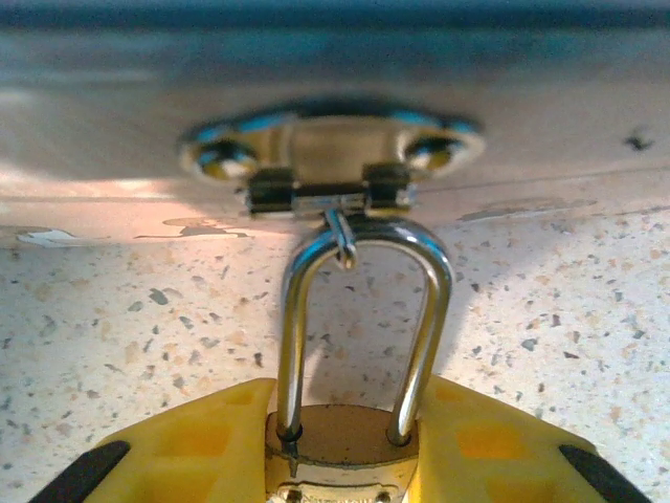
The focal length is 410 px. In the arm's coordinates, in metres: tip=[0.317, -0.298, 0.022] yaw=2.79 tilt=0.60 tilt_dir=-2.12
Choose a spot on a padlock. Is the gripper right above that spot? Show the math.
Padlock: at (345, 432)
Spot straight below the gripper: (340, 400)
Offset right in the image: about -0.001 m
Offset up in the image: about -0.003 m
Image right, in the arm's axes = (cos(yaw), sin(yaw)) = (cos(2.79), sin(2.79)) = (-0.939, 0.344)
Image up, in the arm's axes = (-sin(yaw), cos(yaw)) = (-0.344, -0.939)
Move = offset right * image right + offset up * image up = -0.001 * (-0.939, 0.344) + (-0.003) * (-0.344, -0.939) = (0.002, 0.002) m
New position = tip + move = (0.317, -0.298) + (0.002, 0.002) = (0.319, -0.296) m
Length of the move = sqrt(0.002^2 + 0.002^2) = 0.003 m
Lined up (within 0.02 m)? 0.003 < 0.02, so yes
